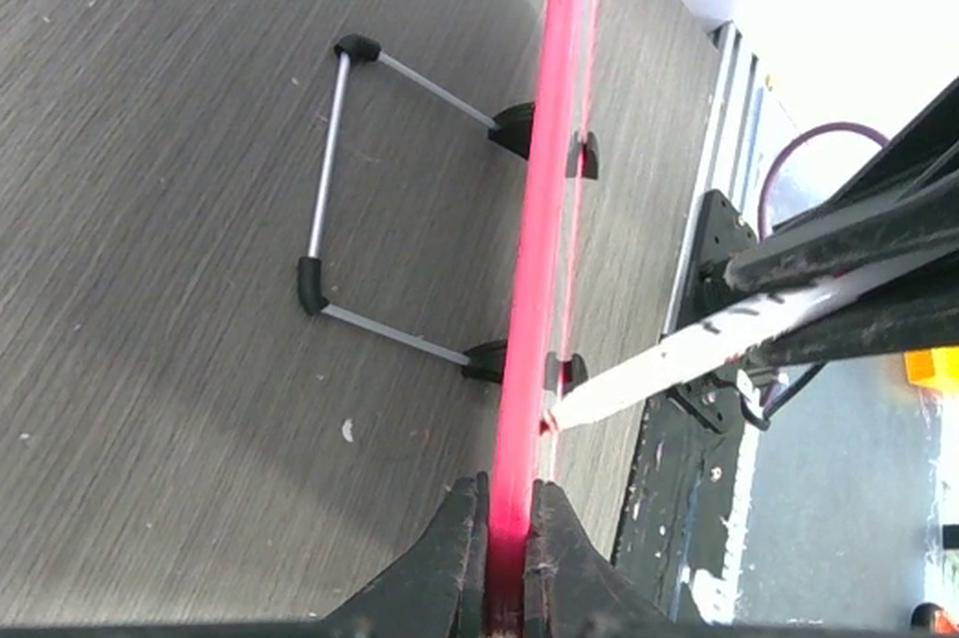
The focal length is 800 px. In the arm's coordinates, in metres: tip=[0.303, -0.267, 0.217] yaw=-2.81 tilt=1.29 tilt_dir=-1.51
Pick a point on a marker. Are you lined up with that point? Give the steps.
Marker: at (760, 318)
Where the gripper would land if lowered vertically: (140, 574)
Offset right in the picture ~ 0.041 m
Offset up in the picture ~ 0.038 m
Picture right, in the arm's axes = (cos(yaw), sin(yaw)) = (cos(-2.81), sin(-2.81)) = (-0.946, -0.326)
Picture up, in the arm's axes = (-sin(yaw), cos(yaw)) = (0.326, -0.946)
Move = offset right * picture right + offset up * picture up = 0.041 * (-0.946, -0.326) + 0.038 * (0.326, -0.946) = (-0.026, -0.049) m
New position = tip + move = (0.303, -0.267) + (-0.026, -0.049) = (0.277, -0.316) m
Distance to move = sqrt((-0.026)**2 + (-0.049)**2) = 0.055 m
Lined up (within 0.02 m)? 0.055 >= 0.02, so no
